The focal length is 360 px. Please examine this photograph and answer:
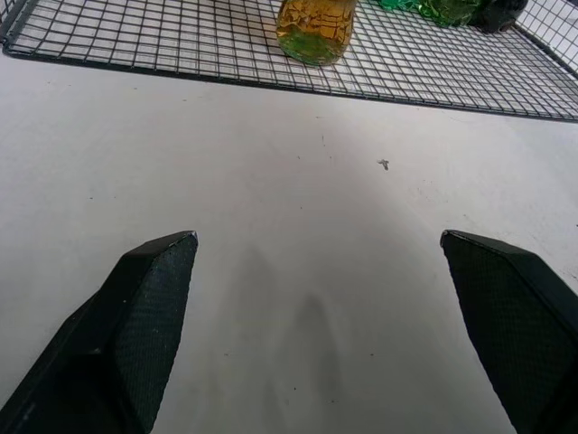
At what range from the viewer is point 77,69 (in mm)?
185

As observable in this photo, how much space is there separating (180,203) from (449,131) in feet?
0.588

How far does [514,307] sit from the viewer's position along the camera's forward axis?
0.230 ft

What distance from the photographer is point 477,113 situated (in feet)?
0.843

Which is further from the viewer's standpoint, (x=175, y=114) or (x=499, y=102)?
(x=499, y=102)

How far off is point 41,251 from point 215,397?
0.249ft

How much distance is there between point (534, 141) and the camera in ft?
0.821

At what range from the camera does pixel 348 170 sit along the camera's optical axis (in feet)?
0.603

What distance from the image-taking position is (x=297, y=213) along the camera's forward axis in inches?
6.18

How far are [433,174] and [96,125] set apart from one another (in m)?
0.173

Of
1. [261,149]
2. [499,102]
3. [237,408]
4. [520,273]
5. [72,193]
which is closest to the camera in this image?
[520,273]

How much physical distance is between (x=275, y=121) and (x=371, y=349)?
0.127m

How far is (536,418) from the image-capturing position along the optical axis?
64mm

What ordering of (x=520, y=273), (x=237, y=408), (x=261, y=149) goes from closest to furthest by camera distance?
(x=520, y=273)
(x=237, y=408)
(x=261, y=149)

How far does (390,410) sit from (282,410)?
0.034 metres

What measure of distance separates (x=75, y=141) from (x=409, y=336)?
0.517 feet

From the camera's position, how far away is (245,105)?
199mm

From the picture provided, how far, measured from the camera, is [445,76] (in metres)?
0.292

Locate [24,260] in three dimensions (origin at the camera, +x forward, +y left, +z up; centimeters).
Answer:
(11.6, 8.8, -1.4)

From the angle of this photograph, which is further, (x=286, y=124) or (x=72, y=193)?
(x=286, y=124)

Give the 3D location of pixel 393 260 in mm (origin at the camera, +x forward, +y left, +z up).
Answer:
(151, -43, -19)

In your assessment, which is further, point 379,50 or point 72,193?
point 379,50

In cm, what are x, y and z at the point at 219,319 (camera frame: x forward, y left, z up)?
(11.9, 2.4, -3.4)
